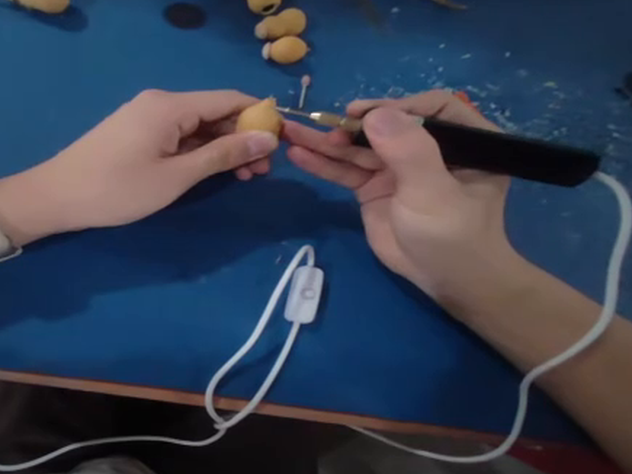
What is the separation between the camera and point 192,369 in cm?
24.4

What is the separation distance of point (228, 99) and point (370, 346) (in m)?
0.202

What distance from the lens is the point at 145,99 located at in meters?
0.206

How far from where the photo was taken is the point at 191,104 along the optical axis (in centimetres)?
22.0

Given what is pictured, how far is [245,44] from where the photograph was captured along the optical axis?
337 millimetres

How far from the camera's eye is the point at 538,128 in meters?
0.415

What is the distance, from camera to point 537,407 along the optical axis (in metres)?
0.323

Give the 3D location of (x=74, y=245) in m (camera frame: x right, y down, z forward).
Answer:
(-0.135, 0.006, 0.231)

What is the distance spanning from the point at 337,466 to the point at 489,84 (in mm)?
1073

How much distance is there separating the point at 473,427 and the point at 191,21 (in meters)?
0.400

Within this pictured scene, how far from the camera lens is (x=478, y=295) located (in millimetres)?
273

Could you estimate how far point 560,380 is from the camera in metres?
0.302

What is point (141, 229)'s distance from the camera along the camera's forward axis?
0.252 meters

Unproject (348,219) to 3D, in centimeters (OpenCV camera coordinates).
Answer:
(1.7, -1.5, 31.2)

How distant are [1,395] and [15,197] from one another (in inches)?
13.12

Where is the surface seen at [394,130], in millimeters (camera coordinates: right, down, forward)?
(31, -63, 226)
